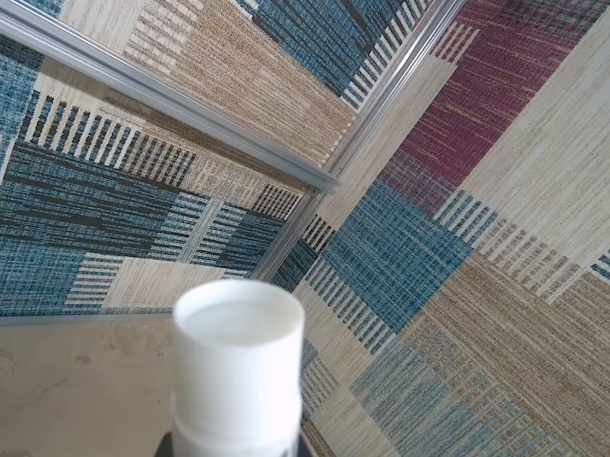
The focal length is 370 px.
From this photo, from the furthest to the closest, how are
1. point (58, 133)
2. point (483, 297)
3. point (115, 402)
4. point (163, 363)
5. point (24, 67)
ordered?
point (483, 297) → point (163, 363) → point (115, 402) → point (58, 133) → point (24, 67)

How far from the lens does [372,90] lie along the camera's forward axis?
76.0cm

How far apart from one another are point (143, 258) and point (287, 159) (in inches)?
11.85

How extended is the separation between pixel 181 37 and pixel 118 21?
0.080 m

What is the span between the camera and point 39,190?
0.430 meters

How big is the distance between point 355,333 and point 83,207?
54.0cm

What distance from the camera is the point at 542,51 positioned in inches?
25.84

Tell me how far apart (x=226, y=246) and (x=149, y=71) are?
382 millimetres

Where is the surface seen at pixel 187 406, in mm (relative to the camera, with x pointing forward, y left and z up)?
(59, 20, -29)

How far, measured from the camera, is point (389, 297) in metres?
0.727

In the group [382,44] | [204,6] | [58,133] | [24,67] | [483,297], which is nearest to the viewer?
[24,67]

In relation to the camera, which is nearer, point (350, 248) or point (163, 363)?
point (163, 363)

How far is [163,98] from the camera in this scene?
427 millimetres

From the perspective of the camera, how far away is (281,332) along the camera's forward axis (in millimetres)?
60

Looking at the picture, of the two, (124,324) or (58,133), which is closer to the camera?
(58,133)

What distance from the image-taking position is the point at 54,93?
15.13 inches

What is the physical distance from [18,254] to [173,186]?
9.56 inches

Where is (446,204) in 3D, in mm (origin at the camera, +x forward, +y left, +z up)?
(697, -235, 38)

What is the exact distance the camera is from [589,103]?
2.021 ft

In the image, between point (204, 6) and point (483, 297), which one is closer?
point (204, 6)

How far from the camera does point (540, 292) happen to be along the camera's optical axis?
2.007 feet

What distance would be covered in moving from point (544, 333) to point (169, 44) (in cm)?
64.0

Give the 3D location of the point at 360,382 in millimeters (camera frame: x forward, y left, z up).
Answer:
(733, -100, -280)
